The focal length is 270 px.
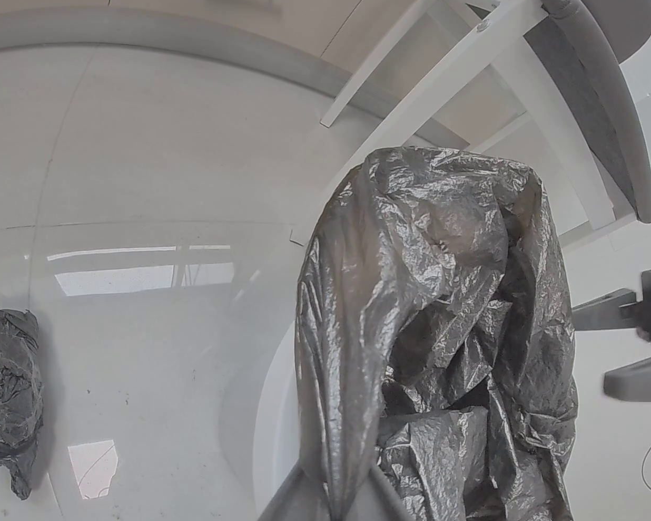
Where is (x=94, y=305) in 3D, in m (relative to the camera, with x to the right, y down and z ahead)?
(-0.263, 0.042, 0.251)

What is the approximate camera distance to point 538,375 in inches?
4.72

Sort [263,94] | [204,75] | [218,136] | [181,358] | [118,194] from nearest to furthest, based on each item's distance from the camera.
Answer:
[181,358] < [118,194] < [218,136] < [204,75] < [263,94]

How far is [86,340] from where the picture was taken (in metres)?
0.230

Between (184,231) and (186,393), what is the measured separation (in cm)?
21.0

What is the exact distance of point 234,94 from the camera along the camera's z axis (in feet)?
1.736

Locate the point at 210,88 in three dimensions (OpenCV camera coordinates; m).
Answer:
(-0.235, -0.361, 0.500)

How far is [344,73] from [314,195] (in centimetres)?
38.5

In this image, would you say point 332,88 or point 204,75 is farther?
point 332,88

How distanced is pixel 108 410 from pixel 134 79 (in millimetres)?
556

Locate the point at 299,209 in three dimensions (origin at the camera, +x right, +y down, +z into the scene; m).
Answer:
(-0.045, -0.091, 0.482)

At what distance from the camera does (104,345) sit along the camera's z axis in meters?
0.239

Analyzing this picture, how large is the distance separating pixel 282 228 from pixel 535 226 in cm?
37.1

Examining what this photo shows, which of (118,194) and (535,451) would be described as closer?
(535,451)

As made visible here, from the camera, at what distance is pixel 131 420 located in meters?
0.221

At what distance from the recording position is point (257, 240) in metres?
0.407

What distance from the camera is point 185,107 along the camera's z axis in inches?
17.48

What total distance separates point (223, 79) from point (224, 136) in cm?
19.7

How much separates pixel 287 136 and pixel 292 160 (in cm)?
6.9

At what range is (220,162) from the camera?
43.3 centimetres

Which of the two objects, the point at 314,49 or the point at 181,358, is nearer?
the point at 181,358

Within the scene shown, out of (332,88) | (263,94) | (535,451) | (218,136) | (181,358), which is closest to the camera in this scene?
(535,451)

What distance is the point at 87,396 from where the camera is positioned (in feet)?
0.677
